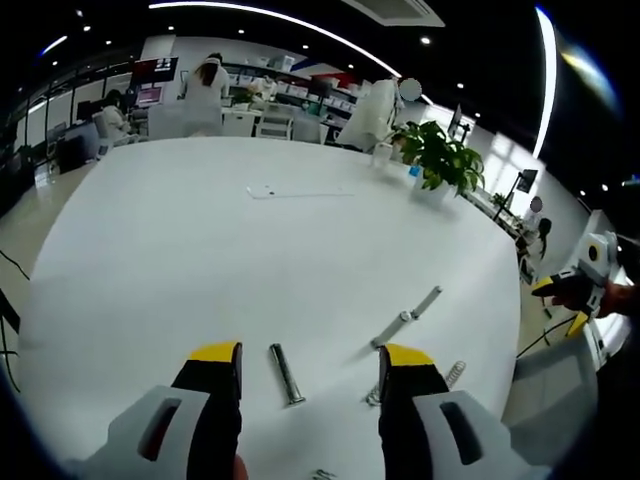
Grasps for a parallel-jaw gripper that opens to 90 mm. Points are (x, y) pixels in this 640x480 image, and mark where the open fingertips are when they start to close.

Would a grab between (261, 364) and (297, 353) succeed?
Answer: Yes

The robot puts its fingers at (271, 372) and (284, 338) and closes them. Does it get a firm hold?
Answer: No

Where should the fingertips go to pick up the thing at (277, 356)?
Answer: [[274, 334], [301, 416]]

